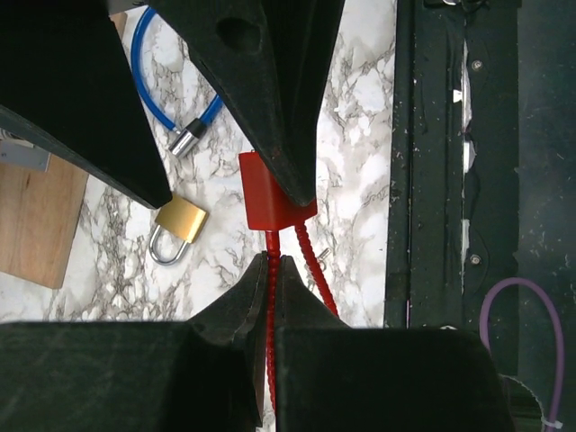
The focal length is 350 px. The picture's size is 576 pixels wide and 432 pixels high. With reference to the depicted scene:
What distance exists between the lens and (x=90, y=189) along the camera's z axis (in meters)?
0.543

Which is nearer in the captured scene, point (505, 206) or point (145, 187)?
point (145, 187)

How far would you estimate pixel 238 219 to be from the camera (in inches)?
19.38

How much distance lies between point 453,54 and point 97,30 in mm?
444

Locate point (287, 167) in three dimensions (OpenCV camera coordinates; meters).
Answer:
(-0.001, -0.016, 0.110)

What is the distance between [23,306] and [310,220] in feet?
1.585

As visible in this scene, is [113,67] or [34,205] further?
[34,205]

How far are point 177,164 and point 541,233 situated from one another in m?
0.484

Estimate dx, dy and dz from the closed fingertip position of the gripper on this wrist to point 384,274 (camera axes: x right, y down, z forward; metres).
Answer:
(0.127, 0.051, 0.300)

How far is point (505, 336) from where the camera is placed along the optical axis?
415 mm

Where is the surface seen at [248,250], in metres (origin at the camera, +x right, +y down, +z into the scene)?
(-0.057, 0.042, 0.487)

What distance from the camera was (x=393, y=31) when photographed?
1.513 feet

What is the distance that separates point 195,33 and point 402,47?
0.464 meters

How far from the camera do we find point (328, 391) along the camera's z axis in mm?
29

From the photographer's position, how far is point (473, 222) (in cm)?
43.0

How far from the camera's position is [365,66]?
0.466 meters

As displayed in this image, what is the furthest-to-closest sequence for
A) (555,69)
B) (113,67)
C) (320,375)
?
(555,69)
(113,67)
(320,375)

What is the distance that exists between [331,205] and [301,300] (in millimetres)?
378

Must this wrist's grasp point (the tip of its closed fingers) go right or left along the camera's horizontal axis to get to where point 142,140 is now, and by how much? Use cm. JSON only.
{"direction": "left", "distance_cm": 5.6}

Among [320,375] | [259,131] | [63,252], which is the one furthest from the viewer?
[63,252]

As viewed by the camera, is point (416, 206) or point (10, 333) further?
point (416, 206)

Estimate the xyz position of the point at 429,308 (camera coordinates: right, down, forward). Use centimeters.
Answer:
(17.3, 10.9, 43.6)

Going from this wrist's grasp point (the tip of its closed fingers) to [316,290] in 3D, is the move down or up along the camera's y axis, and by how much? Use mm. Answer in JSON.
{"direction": "down", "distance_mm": 73}

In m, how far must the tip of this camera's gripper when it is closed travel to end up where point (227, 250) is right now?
0.355

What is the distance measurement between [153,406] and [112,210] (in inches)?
22.32

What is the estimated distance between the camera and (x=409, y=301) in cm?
44.7

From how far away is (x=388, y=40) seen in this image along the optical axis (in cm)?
46.2
